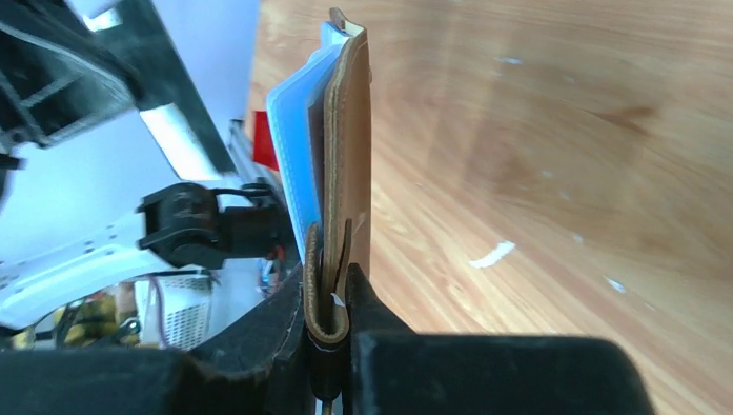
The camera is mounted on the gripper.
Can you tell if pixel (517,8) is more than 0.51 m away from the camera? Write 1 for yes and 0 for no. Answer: 0
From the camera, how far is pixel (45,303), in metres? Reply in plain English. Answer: The camera is 0.467 m from pixel (45,303).
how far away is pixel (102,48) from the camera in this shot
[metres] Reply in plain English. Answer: Somewhere near 0.209 m.
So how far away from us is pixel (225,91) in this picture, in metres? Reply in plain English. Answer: Approximately 0.749 m.
